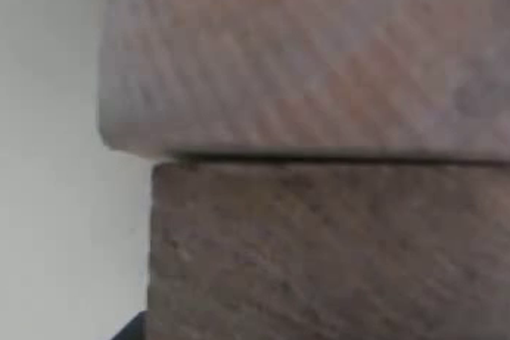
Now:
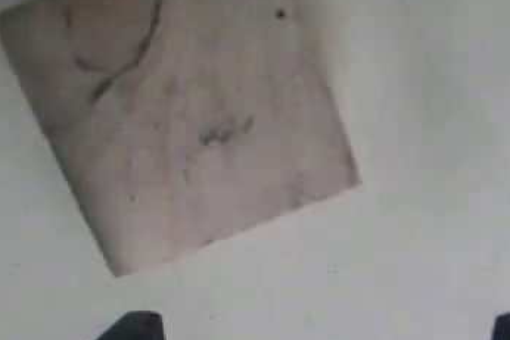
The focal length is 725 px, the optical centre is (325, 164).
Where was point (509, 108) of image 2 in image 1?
out of view
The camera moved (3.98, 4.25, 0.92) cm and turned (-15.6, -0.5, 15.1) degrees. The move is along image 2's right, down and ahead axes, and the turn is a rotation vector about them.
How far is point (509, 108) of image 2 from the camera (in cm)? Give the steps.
Same point in image 1: out of view, so can't triangulate
Estimated depth ≈ 14.0 cm
